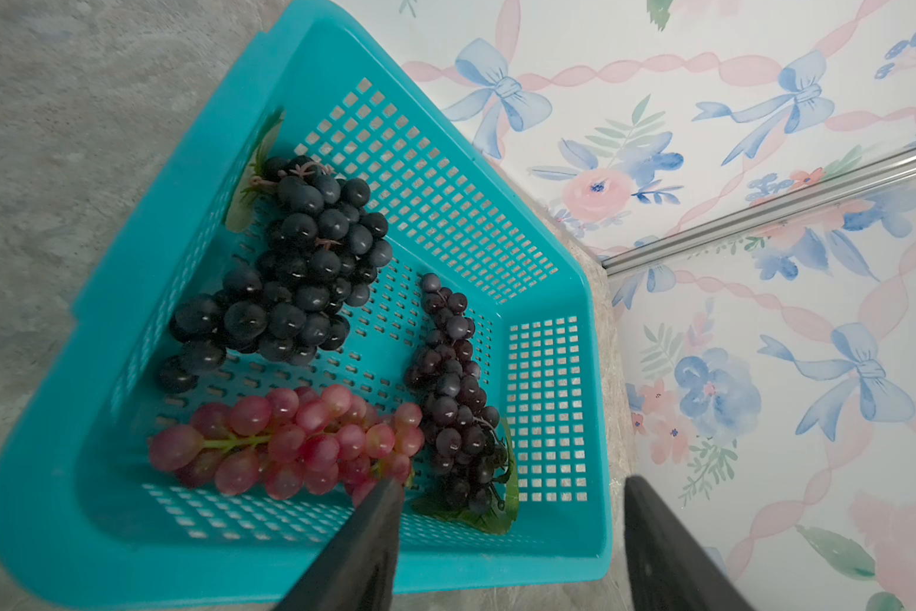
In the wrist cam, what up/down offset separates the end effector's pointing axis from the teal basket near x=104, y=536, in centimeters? down: 1.4
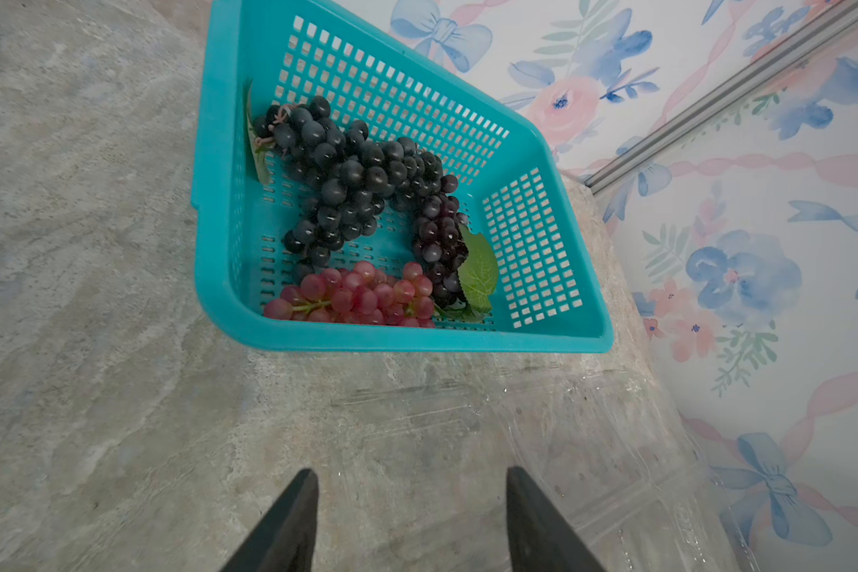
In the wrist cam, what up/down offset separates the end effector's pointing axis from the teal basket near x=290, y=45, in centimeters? up: 11.9
